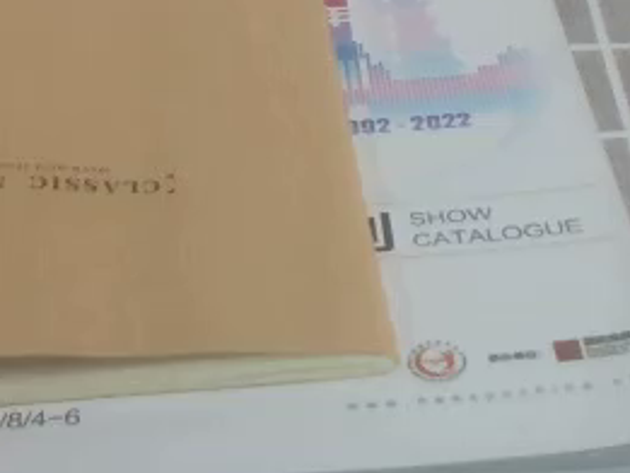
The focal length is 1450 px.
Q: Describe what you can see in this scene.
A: A tan-brown notebook with pale pages lies on top of a white show catalogue. The catalogue has a blue and pink design, dates and a row of small logos. A bit of grey tiled surface with light lines shows at the upper right.
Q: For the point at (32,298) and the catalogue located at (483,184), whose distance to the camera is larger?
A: the catalogue located at (483,184)
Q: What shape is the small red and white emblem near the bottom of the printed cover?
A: The emblem is round.
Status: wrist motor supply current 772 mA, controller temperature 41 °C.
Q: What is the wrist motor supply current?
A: The wrist motor supply current is 772 mA.
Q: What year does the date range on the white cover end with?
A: 2022
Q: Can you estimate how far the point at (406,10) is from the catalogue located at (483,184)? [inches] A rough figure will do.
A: ~3 inches
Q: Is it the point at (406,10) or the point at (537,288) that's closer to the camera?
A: the point at (537,288)
